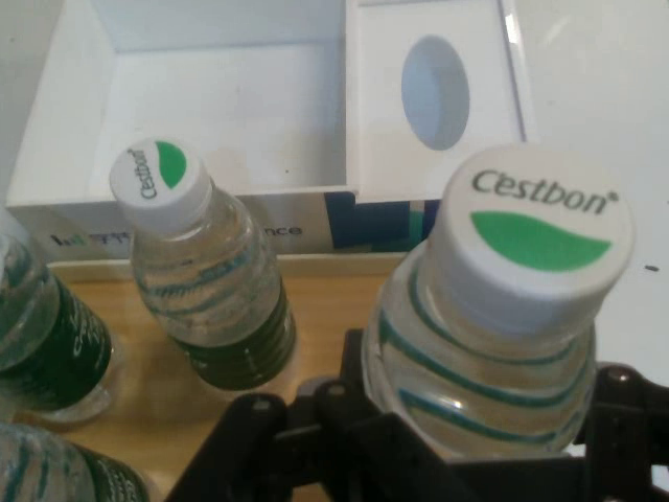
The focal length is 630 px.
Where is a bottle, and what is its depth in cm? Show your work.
Location: (205, 271)
Endpoints: (137, 283), (268, 245)
Span in pixels = √((268 - 137)² + (283 - 245)²) = 136 px
Real span ≈ 5.5 cm
Depth = focal length · real span / span in pixels = 630 · 5.5 / 136 = 25.5 cm
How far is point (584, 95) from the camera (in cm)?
46.2
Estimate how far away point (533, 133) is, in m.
0.351
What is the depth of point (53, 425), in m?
0.369
